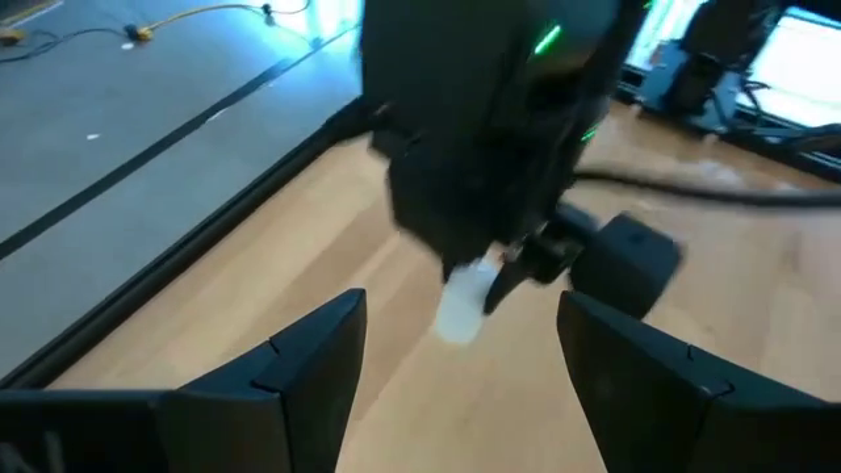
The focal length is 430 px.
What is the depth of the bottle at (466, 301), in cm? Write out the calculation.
Physical span: about 3.0 cm
Edge pixels: (442, 295), (483, 306)
Span in pixels = sqrt((483 - 442)^2 + (306 - 295)^2) = 42 px
Depth = focal length * physical span / span in pixels = 430 * 3.0 / 42 = 30.7 cm
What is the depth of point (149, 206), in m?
1.551
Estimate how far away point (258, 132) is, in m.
1.829
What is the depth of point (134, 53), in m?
2.140
